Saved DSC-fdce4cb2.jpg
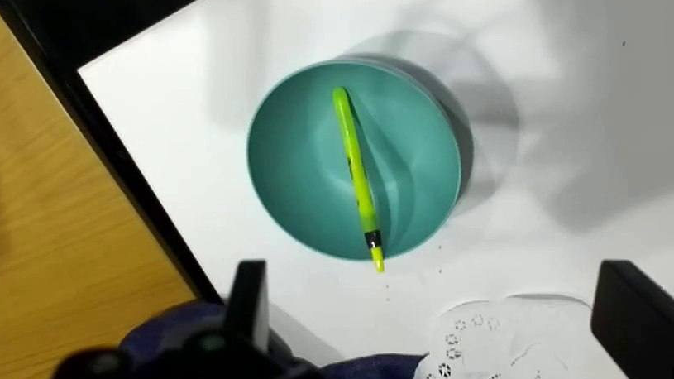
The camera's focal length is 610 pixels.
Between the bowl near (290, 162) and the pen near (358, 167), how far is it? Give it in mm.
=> ~65 mm.
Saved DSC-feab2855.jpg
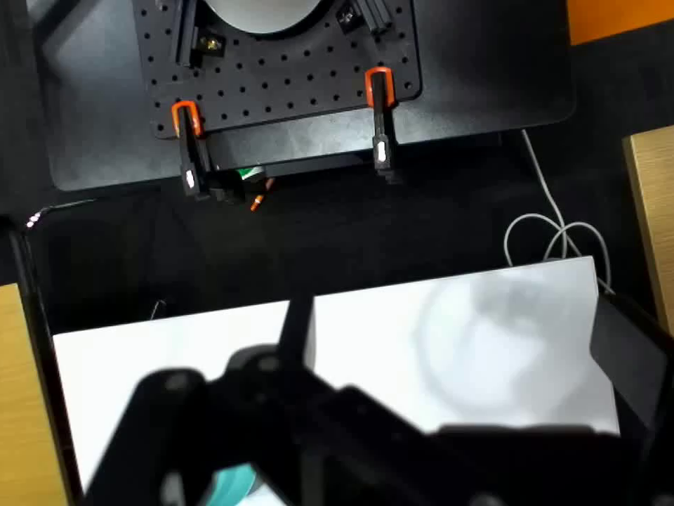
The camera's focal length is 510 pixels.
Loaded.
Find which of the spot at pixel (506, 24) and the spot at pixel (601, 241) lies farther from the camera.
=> The spot at pixel (601, 241).
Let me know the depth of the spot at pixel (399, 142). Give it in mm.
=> ~543 mm.
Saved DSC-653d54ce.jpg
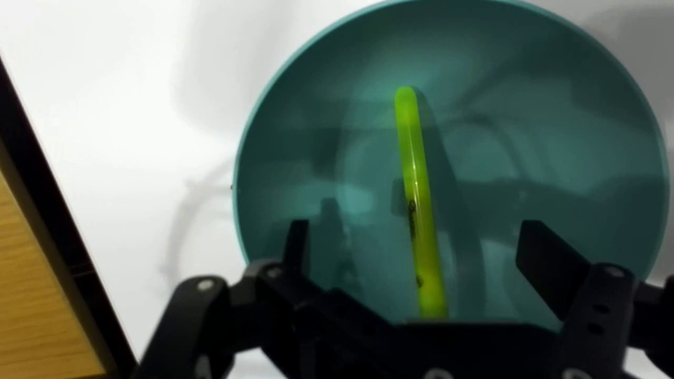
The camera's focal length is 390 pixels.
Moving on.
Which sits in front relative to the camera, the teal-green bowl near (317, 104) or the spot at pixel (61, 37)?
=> The teal-green bowl near (317, 104).
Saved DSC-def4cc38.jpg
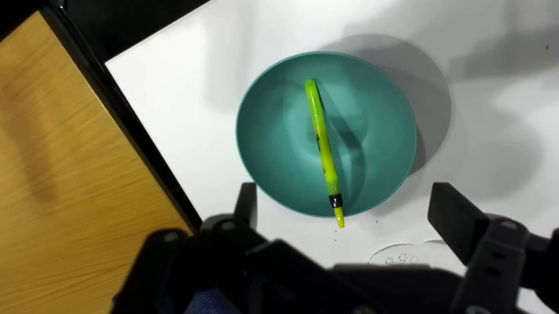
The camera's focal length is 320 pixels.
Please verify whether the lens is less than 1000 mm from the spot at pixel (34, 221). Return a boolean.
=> True
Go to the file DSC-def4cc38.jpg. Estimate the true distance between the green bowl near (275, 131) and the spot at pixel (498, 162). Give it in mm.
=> ~244 mm.
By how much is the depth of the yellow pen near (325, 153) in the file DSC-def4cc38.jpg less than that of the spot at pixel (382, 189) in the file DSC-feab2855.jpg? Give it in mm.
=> 1190 mm.
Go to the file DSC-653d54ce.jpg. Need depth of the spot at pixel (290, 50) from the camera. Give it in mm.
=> ~210 mm.
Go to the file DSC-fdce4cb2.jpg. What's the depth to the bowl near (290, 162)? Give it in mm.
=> ~541 mm.
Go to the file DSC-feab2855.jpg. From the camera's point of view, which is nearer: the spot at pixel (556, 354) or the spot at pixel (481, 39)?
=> The spot at pixel (481, 39).
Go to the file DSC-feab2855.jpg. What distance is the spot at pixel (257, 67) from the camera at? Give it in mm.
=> ~556 mm.
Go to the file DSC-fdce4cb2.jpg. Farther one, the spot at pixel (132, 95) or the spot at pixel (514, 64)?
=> The spot at pixel (132, 95).
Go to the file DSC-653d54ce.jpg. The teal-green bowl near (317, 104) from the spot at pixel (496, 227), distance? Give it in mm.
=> ~122 mm.
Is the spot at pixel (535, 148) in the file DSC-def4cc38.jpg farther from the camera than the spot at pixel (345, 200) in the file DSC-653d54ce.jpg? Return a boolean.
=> True
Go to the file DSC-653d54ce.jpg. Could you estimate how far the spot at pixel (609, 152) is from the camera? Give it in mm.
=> ~168 mm.
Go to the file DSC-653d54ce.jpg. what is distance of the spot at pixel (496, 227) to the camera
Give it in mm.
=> ~219 mm.
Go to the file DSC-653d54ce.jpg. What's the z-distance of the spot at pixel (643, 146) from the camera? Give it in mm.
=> ~152 mm.
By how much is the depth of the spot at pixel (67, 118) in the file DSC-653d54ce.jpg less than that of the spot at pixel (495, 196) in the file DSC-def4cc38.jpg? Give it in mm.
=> 127 mm.
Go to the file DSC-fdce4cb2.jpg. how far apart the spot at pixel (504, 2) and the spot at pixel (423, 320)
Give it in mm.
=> ~302 mm.
